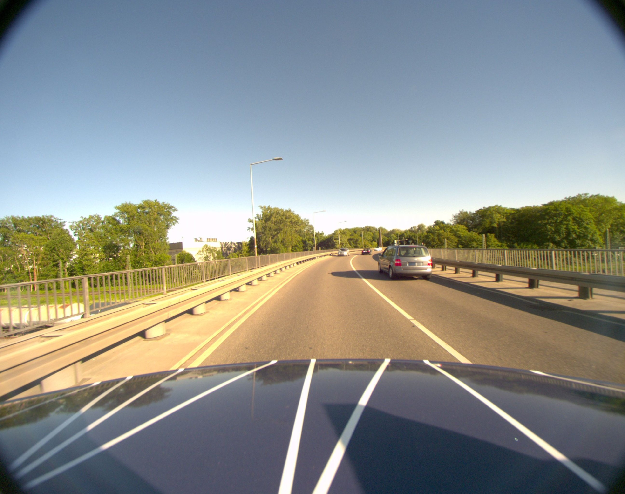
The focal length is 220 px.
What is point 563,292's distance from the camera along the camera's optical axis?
20.9 feet

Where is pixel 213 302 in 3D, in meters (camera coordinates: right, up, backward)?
(-2.31, -1.22, -5.03)

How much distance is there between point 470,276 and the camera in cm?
1021

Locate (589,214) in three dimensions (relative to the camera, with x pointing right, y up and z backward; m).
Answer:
(91.94, 11.77, -73.24)

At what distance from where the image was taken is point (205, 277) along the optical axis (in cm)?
1014

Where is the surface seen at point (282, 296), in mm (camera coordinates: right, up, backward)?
(-1093, -1657, -7765)

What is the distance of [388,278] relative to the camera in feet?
36.8

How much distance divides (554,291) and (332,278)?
26.7ft

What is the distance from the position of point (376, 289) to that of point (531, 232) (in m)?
104

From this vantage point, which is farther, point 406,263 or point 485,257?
point 485,257

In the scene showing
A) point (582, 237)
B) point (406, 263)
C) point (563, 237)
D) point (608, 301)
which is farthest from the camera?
point (563, 237)

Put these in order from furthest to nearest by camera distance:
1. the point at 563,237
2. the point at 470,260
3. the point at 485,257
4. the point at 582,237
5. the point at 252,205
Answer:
the point at 563,237 → the point at 582,237 → the point at 252,205 → the point at 470,260 → the point at 485,257

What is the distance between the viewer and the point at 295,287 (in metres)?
9.53

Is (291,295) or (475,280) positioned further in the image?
(475,280)

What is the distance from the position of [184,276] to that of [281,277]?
15.7 ft

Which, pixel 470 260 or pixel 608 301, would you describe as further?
pixel 470 260

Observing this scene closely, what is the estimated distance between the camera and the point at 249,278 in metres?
7.49

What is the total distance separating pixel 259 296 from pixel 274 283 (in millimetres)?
2768

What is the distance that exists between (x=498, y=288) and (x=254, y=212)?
51.5ft

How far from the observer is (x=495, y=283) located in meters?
8.39

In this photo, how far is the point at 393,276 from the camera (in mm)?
9808

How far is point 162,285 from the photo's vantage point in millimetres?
7539

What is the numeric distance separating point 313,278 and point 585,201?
11355cm
